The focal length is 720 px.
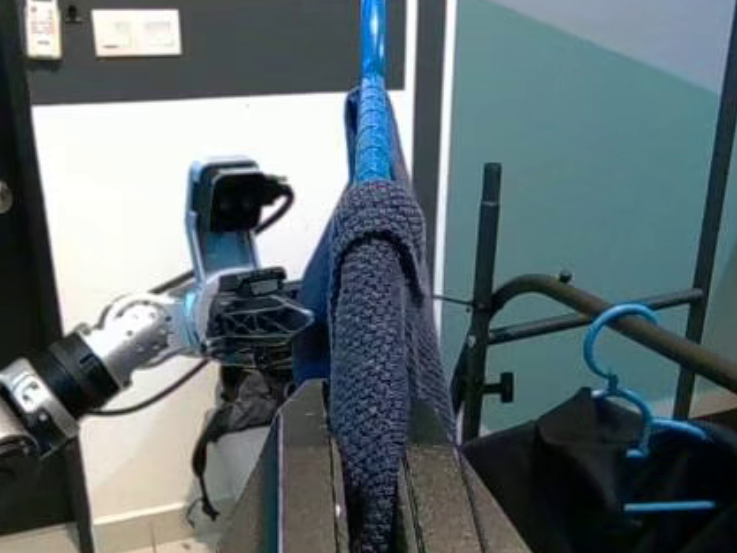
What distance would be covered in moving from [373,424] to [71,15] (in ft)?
4.179

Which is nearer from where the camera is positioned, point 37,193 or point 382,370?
point 382,370

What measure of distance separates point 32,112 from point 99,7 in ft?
0.689

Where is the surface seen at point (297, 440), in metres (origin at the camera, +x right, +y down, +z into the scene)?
(-0.008, 0.019, 0.082)

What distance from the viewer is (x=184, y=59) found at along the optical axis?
4.134 ft

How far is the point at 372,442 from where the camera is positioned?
0.270 feet

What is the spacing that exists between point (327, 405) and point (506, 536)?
26mm

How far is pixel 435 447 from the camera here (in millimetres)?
83

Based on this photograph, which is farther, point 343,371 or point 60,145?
point 60,145

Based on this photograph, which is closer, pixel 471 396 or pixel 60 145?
pixel 471 396

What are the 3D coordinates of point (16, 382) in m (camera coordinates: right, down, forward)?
(-0.231, 0.070, 0.446)

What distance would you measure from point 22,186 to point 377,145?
4.209ft

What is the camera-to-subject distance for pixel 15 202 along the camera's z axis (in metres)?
1.249

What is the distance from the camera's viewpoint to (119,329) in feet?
1.577

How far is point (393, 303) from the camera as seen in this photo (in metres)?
0.095

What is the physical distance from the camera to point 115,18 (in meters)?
1.194

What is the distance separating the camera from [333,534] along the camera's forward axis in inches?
2.78
